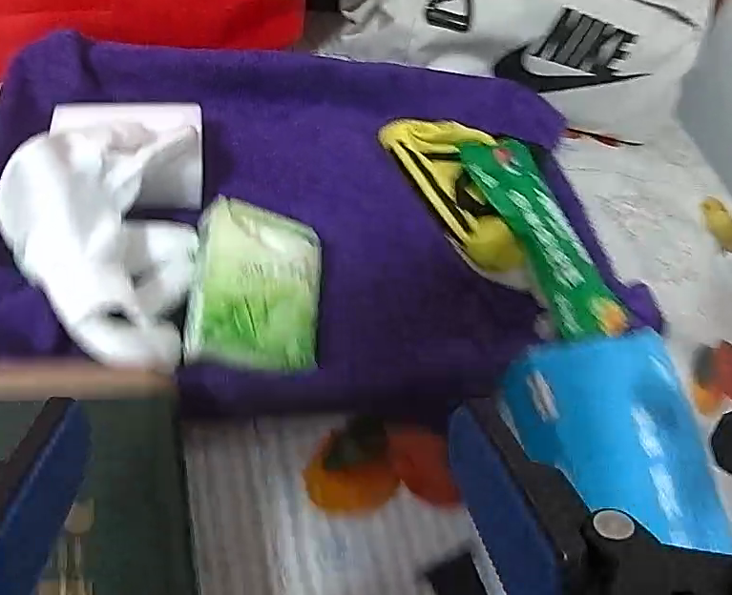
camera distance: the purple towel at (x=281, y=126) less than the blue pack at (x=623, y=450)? No
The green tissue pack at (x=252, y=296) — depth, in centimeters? 24.0 centimeters
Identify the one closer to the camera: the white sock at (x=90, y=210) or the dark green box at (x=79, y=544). The dark green box
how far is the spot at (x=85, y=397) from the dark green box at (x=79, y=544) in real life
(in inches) 1.9 inches
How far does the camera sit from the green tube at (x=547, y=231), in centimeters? 29.9 centimeters
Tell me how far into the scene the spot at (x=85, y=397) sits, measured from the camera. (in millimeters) 170 millimeters
